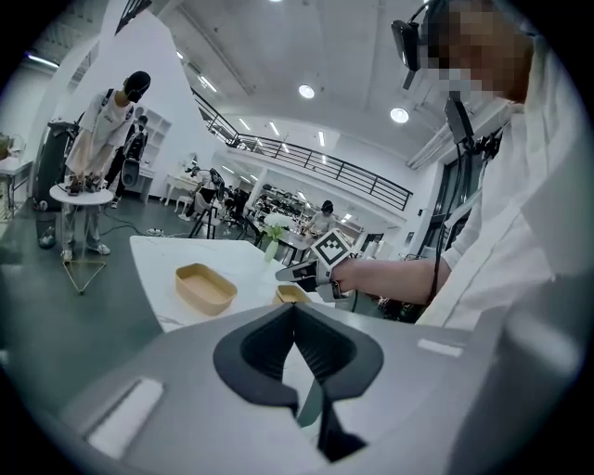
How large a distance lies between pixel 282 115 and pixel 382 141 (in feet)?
12.329

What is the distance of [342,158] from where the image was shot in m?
4.319

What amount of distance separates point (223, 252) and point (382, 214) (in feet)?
14.961

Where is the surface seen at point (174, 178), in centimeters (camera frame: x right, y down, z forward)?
(-290.0, -139.5, 265.6)

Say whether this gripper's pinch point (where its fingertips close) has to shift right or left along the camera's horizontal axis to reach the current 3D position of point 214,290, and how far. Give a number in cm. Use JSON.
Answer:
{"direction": "left", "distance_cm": 24.4}

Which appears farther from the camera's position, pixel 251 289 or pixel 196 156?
pixel 196 156

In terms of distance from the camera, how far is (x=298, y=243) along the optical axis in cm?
207.3

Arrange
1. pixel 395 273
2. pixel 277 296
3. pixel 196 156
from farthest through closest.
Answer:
1. pixel 196 156
2. pixel 277 296
3. pixel 395 273

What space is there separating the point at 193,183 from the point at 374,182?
541.9 cm

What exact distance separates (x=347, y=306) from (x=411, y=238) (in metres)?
2.477

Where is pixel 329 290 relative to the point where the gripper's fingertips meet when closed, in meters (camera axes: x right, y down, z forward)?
(0.073, 0.072, 0.191)

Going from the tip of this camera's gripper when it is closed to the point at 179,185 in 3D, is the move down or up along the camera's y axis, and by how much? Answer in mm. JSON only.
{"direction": "up", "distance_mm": 1339}

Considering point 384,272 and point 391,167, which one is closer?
point 384,272

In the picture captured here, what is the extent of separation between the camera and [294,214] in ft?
15.944

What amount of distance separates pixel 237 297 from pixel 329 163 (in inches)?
201.62

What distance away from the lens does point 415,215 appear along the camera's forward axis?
3.162m

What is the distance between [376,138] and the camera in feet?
12.103

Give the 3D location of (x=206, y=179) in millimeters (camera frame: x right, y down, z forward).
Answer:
(-1803, -1172, 2526)

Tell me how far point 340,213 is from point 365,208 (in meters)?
1.044

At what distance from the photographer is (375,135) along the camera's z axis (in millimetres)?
3618

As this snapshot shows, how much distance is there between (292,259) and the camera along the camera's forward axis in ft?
5.923

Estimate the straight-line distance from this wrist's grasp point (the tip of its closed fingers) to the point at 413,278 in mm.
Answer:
283

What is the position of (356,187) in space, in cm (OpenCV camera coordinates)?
(203.7, -154.5, 414.9)

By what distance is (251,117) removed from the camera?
4.741 m

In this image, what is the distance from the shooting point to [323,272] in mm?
287

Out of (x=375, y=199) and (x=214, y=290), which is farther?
(x=375, y=199)

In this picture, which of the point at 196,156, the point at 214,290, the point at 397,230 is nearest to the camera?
the point at 214,290
